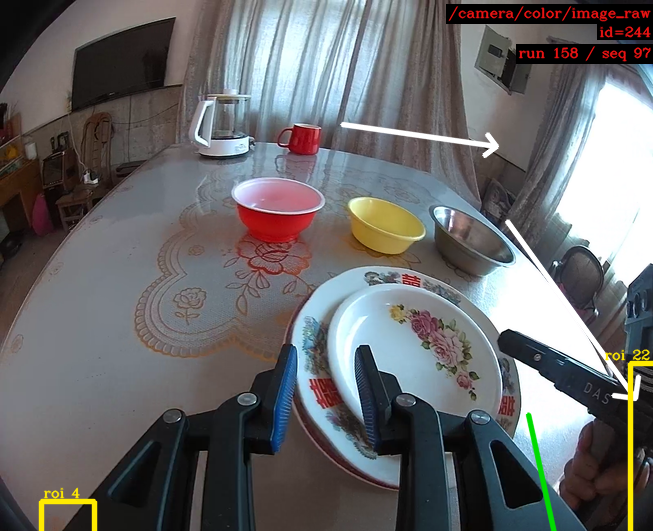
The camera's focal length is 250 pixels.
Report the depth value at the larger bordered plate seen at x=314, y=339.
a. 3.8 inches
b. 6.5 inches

b. 6.5 inches

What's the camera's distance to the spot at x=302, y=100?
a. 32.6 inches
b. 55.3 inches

b. 55.3 inches

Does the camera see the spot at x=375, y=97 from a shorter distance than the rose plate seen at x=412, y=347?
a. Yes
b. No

b. No

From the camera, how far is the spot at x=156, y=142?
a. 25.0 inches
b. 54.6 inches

b. 54.6 inches

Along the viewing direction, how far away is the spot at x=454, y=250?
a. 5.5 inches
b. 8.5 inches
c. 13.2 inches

c. 13.2 inches

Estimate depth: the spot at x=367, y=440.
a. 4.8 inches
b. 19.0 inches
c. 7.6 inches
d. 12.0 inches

a. 4.8 inches

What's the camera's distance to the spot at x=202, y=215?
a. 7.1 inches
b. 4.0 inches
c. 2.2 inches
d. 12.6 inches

d. 12.6 inches

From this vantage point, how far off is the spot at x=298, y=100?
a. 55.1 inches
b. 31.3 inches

a. 55.1 inches

